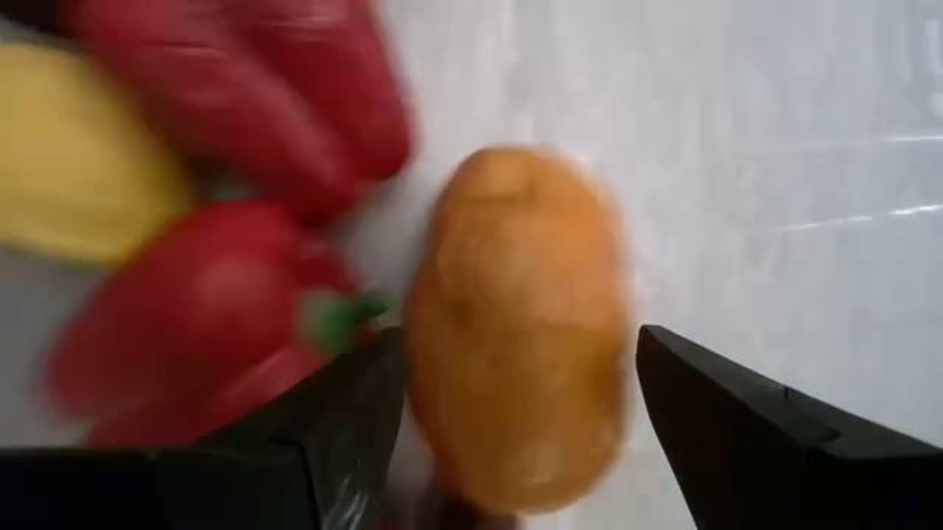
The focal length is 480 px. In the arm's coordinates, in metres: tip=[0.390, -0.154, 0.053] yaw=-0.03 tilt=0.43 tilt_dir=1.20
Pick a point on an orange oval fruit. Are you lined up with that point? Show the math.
Orange oval fruit: pixel (514, 346)
Where the gripper would land: (520, 350)
Gap right in the image: about -0.001 m
Gap up in the image: about 0.001 m
Image right, in the arm's axes = (cos(yaw), sin(yaw)) = (cos(-0.03), sin(-0.03)) = (1.000, -0.030)
Image up, in the arm's axes = (-sin(yaw), cos(yaw)) = (0.030, 1.000)
Move = gap right * image right + gap up * image up = -0.001 * (1.000, -0.030) + 0.001 * (0.030, 1.000) = (-0.001, 0.001) m
Target = tip + move = (0.390, -0.154) + (-0.001, 0.001) = (0.389, -0.153) m
Distance to move = sqrt((-0.001)^2 + 0.001^2) = 0.001 m
Lined up (within 0.02 m)? 0.001 < 0.02, so yes
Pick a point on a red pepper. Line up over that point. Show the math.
Red pepper: pixel (199, 331)
Where the gripper would land: (520, 350)
Gap right in the image: about -0.066 m
Gap up in the image: about 0.005 m
Image right, in the arm's axes = (cos(yaw), sin(yaw)) = (cos(-0.03), sin(-0.03)) = (1.000, -0.030)
Image up, in the arm's axes = (-sin(yaw), cos(yaw)) = (0.030, 1.000)
Move = gap right * image right + gap up * image up = -0.066 * (1.000, -0.030) + 0.005 * (0.030, 1.000) = (-0.066, 0.007) m
Target = tip + move = (0.390, -0.154) + (-0.066, 0.007) = (0.324, -0.147) m
Distance to move = sqrt((-0.066)^2 + 0.007^2) = 0.066 m
Lined up before moving (within 0.02 m)? 0.066 >= 0.02, so no
